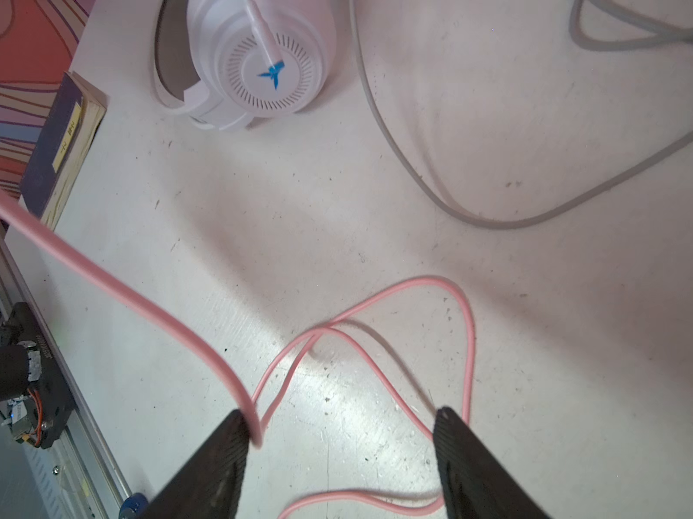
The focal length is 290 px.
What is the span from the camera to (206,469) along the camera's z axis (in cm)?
6.7

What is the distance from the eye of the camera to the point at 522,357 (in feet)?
0.555

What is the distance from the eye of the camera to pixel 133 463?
0.294 metres

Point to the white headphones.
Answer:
(266,67)

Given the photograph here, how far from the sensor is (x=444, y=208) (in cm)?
18.9

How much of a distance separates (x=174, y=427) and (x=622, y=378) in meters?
0.340

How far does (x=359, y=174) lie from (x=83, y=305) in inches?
15.11

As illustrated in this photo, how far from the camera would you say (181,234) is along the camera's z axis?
298 millimetres

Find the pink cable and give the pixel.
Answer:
(118, 287)

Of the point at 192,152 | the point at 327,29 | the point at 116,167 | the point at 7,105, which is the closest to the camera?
the point at 327,29

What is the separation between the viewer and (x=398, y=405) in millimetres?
194

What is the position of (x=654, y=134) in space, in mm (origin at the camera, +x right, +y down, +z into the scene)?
(161, -61, 155)

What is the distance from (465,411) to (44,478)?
1.656ft

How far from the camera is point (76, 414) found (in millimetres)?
343

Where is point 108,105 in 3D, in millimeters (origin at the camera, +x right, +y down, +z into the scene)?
(-317, -193, 381)

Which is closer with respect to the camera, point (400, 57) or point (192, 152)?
point (400, 57)

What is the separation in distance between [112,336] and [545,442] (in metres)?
0.411

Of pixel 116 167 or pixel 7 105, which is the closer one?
pixel 116 167

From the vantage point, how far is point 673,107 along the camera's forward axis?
153mm
